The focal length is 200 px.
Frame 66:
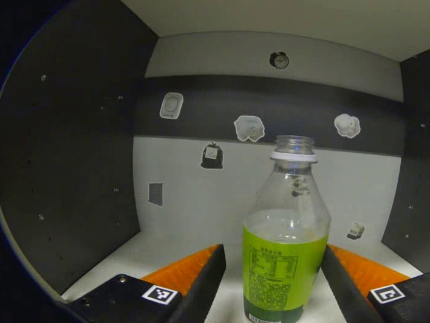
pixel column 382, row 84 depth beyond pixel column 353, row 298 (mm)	169
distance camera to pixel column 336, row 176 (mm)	263
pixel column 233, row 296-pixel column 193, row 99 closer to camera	pixel column 233, row 296
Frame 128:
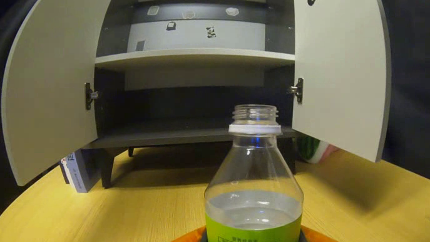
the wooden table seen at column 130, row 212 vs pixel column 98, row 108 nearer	wooden table seen at column 130, row 212
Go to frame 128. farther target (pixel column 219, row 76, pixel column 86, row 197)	pixel column 219, row 76
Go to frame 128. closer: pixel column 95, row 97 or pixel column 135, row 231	pixel column 135, row 231
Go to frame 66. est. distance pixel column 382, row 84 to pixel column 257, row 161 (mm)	285
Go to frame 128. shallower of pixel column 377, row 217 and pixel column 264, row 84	pixel column 377, row 217
